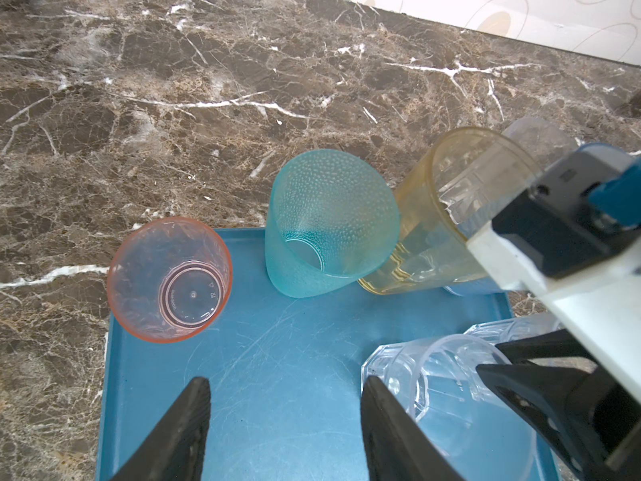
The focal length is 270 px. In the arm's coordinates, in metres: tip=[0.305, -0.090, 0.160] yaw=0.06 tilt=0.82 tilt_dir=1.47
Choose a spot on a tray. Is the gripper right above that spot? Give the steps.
Tray: at (280, 354)
Where the gripper would land: (252, 366)
Error right in the picture ≈ 0.025 m
Error up in the picture ≈ 0.009 m
Picture right, in the arm's axes = (cos(yaw), sin(yaw)) = (cos(0.06), sin(0.06)) = (0.998, 0.060)
Picture up, in the arm's axes = (-sin(yaw), cos(yaw)) = (-0.060, 0.998)
Move = error right × picture right + error up × picture up = 0.025 × (0.998, 0.060) + 0.009 × (-0.060, 0.998) = (0.024, 0.010) m
Target = tip + move = (0.305, -0.090) + (0.024, 0.010) = (0.329, -0.080) m
Distance to move = √(0.024² + 0.010²) = 0.026 m
Lined up (within 0.02 m)? 0.026 ≥ 0.02, so no
